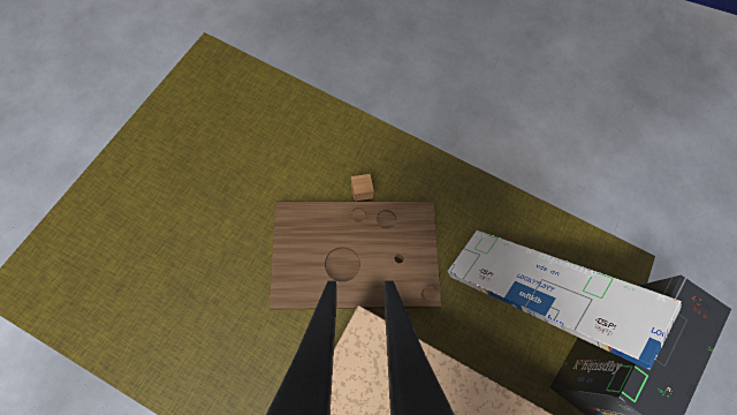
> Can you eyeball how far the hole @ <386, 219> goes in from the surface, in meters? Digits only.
0.006
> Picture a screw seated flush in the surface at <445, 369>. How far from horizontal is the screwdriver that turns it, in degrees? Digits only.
90
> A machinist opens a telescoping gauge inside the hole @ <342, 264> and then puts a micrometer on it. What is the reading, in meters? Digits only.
0.039
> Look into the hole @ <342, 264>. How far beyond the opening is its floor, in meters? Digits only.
0.008
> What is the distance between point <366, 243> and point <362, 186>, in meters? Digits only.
0.067
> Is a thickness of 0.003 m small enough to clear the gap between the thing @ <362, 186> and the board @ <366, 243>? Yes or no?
yes
